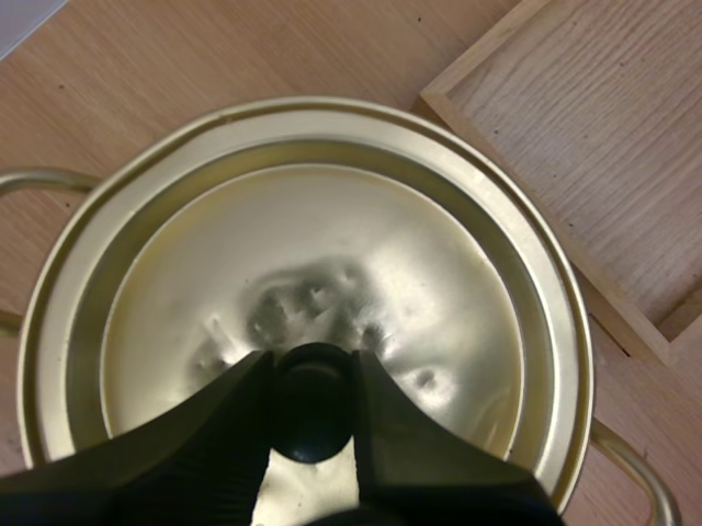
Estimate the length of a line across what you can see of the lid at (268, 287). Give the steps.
Real span ≈ 16.3 cm
Opposite edges: (44, 269), (584, 314)
Apparent span = √((584 − 44)² + (314 − 269)²) = 542 px
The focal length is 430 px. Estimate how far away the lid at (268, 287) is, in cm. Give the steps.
Distance = focal length × real span ÷ apparent span = 430 × 16.3 ÷ 542 = 12.9 cm
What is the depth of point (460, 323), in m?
0.141
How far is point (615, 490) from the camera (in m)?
0.204
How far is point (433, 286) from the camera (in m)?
0.141
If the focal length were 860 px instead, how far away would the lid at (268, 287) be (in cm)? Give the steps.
Distance = focal length × real span ÷ apparent span = 860 × 16.3 ÷ 542 = 25.9 cm
